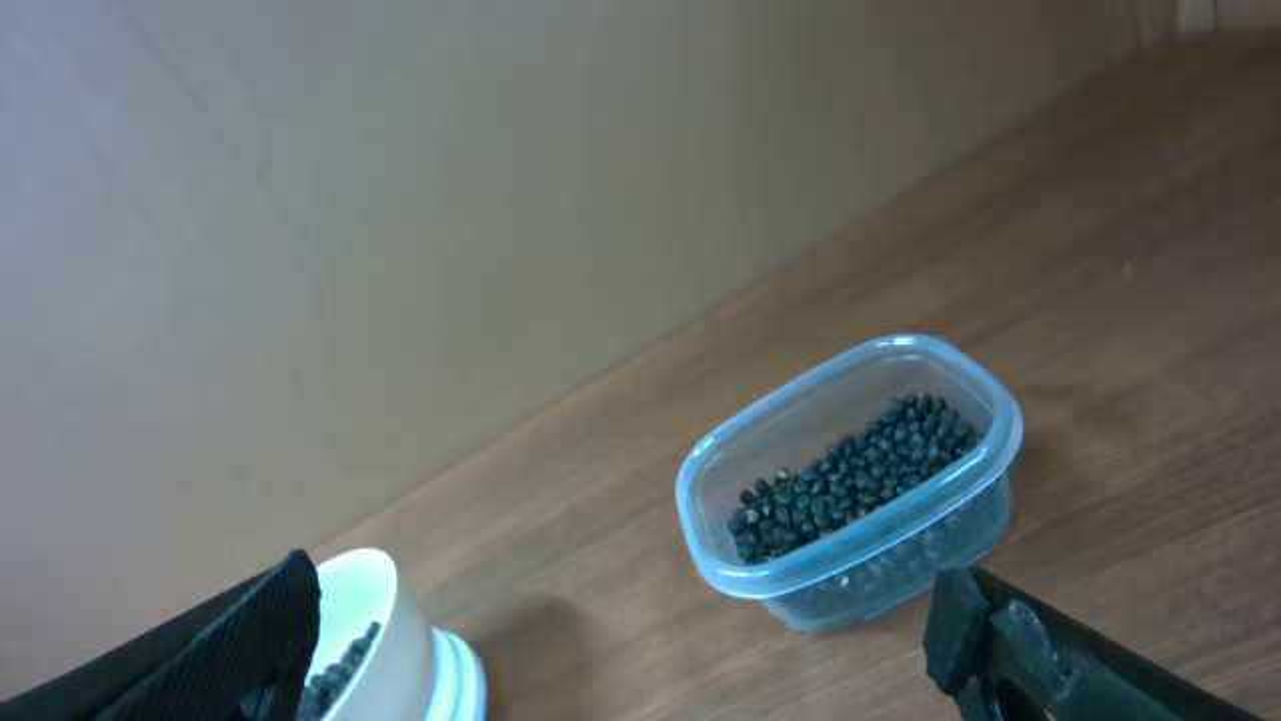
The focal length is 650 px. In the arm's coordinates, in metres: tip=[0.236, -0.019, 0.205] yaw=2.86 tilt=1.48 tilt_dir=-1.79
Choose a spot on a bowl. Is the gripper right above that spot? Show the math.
Bowl: pixel (847, 577)
Going straight down, the gripper lands: below the picture
Offset right in the picture: about 0.002 m
Offset up in the picture: about 0.135 m
Picture right, in the arm's axes = (cos(yaw), sin(yaw)) = (cos(2.86), sin(2.86)) = (-0.961, 0.278)
Picture up, in the arm's axes = (-sin(yaw), cos(yaw)) = (-0.278, -0.961)
Move = offset right * picture right + offset up * picture up = 0.002 * (-0.961, 0.278) + 0.135 * (-0.278, -0.961) = (-0.039, -0.129) m
Goal = tip + move = (0.236, -0.019) + (-0.039, -0.129) = (0.197, -0.148) m
Distance to move = sqrt((-0.039)^2 + (-0.129)^2) = 0.135 m
Lined up (within 0.02 m)? 0.135 >= 0.02, so no
